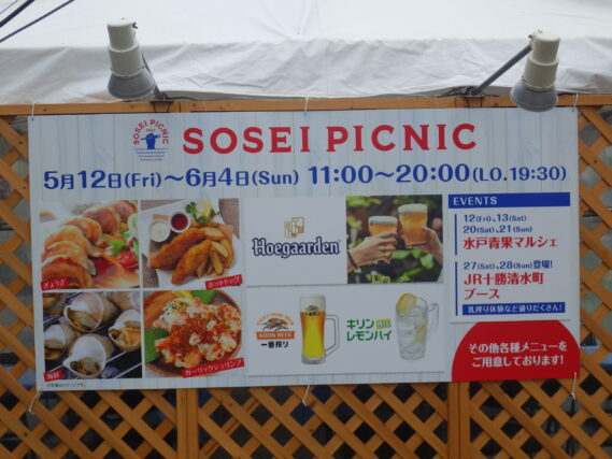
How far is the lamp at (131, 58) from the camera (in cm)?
198.0
